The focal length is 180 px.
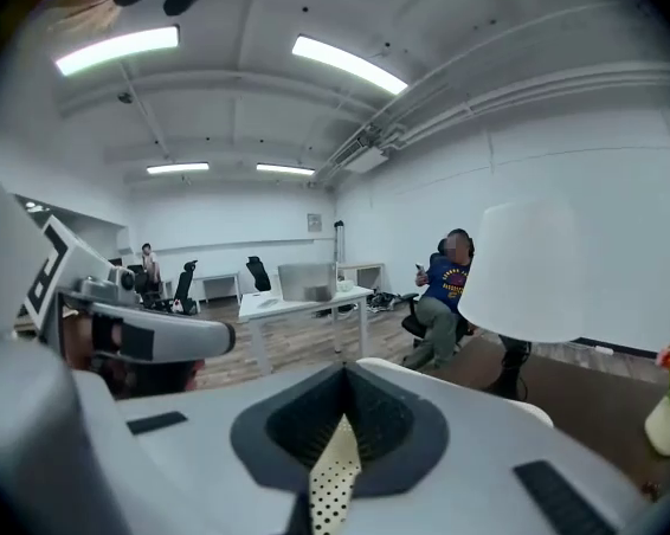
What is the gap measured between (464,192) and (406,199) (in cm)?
110.3

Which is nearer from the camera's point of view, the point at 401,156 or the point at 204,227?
the point at 401,156

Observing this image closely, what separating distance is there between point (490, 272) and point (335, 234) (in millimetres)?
5321

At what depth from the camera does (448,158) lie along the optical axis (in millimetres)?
2201

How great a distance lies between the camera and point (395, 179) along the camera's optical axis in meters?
3.202

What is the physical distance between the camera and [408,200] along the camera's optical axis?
2985mm

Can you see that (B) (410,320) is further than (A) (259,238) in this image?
No

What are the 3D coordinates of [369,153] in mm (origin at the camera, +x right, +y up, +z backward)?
(614, 2103, -2917)

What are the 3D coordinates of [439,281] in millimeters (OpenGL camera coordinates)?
(837, -106, -1285)

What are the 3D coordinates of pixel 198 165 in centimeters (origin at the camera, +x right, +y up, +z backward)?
(-245.1, 182.9, -252.9)

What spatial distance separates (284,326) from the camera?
8.318ft

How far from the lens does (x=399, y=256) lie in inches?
130.31

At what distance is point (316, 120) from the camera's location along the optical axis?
267.8cm

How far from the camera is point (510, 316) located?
0.152 m

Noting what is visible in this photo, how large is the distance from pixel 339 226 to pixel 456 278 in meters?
4.172

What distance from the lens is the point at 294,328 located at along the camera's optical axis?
245.9cm

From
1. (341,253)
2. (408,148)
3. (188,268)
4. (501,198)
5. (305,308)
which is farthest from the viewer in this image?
(341,253)

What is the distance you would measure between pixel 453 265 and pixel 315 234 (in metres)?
4.364

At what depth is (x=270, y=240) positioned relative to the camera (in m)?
4.627

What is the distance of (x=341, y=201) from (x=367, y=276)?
2445mm

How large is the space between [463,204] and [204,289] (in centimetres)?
555.2

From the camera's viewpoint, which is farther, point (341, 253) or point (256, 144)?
point (341, 253)

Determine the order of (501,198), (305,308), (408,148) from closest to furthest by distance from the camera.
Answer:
(305,308)
(501,198)
(408,148)
